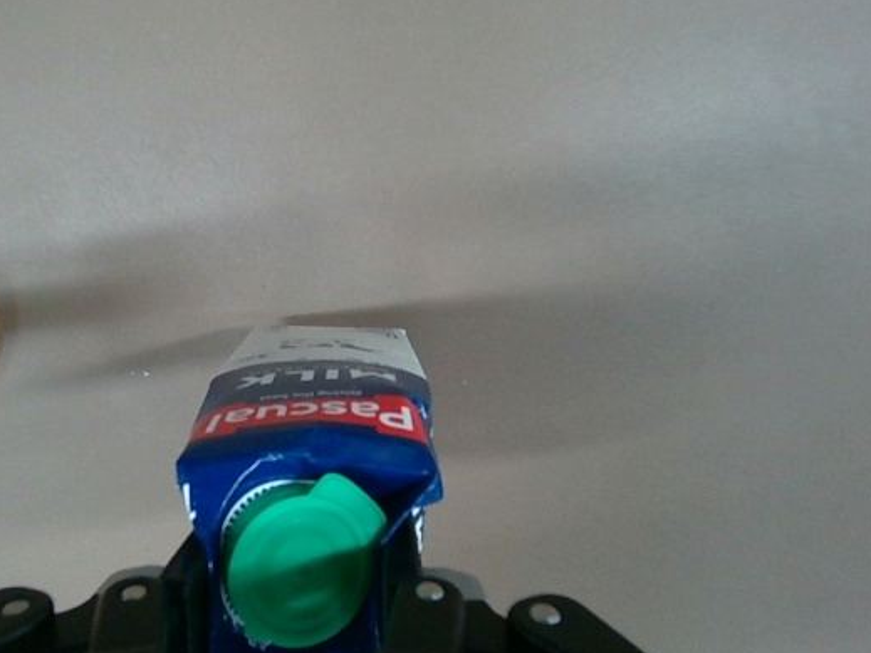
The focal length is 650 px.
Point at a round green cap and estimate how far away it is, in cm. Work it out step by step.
Pixel: (301, 548)
Edges: (277, 645), (318, 482)
Apparent span = sqrt((318 - 277)**2 + (645 - 482)**2) = 168 px
Physical span ~ 3.3 cm
Depth = focal length * physical span / apparent span = 650 * 3.3 / 168 = 12.8 cm
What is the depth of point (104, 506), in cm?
36.1
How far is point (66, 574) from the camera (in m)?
0.368
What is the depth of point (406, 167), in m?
0.331
